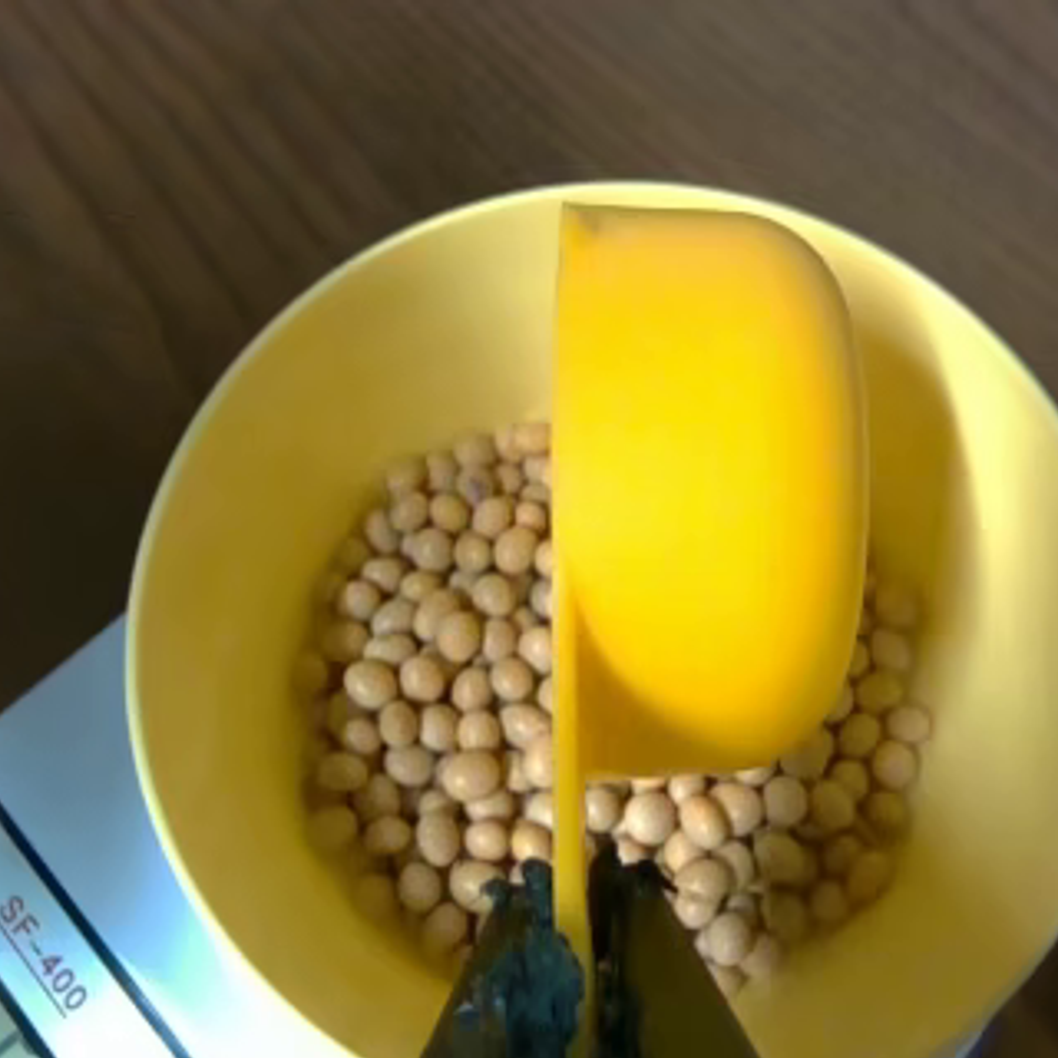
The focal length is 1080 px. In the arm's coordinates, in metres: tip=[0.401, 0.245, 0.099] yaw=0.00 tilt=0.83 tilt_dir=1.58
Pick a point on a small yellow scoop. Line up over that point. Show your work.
Small yellow scoop: pixel (709, 411)
Where the gripper would land: (555, 1013)
Error right in the image ≈ 0.014 m
Error up in the image ≈ 0.046 m
Image right, in the arm's axes = (cos(yaw), sin(yaw)) = (cos(0.00), sin(0.00)) = (1.000, 0.000)
Image up, in the arm's axes = (-sin(yaw), cos(yaw)) = (0.000, 1.000)
Move = error right × image right + error up × image up = 0.014 × (1.000, 0.000) + 0.046 × (0.000, 1.000) = (0.014, 0.046) m
Target = tip + move = (0.401, 0.245) + (0.014, 0.046) = (0.415, 0.291) m
Distance to move = √(0.014² + 0.046²) = 0.048 m
Lined up before moving (within 0.02 m)? 0.048 ≥ 0.02, so no
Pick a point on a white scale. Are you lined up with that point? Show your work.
White scale: pixel (4, 1029)
Where the gripper would land: (555, 1013)
Error right in the image ≈ -0.091 m
Error up in the image ≈ -0.003 m
Image right, in the arm's axes = (cos(yaw), sin(yaw)) = (cos(0.00), sin(0.00)) = (1.000, 0.000)
Image up, in the arm's axes = (-sin(yaw), cos(yaw)) = (0.000, 1.000)
Move = error right × image right + error up × image up = -0.091 × (1.000, 0.000) + (-0.003) × (0.000, 1.000) = (-0.091, -0.003) m
Target = tip + move = (0.401, 0.245) + (-0.091, -0.003) = (0.310, 0.242) m
Distance to move = √((-0.091)² + (-0.003)²) = 0.091 m
Lined up (within 0.02 m)? 0.091 ≥ 0.02, so no
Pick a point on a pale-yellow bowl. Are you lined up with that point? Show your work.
Pale-yellow bowl: pixel (401, 362)
Where the gripper would land: (555, 1013)
Error right in the image ≈ -0.022 m
Error up in the image ≈ 0.088 m
Image right, in the arm's axes = (cos(yaw), sin(yaw)) = (cos(0.00), sin(0.00)) = (1.000, 0.000)
Image up, in the arm's axes = (-sin(yaw), cos(yaw)) = (0.000, 1.000)
Move = error right × image right + error up × image up = -0.022 × (1.000, 0.000) + 0.088 × (0.000, 1.000) = (-0.022, 0.088) m
Target = tip + move = (0.401, 0.245) + (-0.022, 0.088) = (0.379, 0.333) m
Distance to move = √((-0.022)² + 0.088²) = 0.091 m
Lined up (within 0.02 m)? 0.091 ≥ 0.02, so no
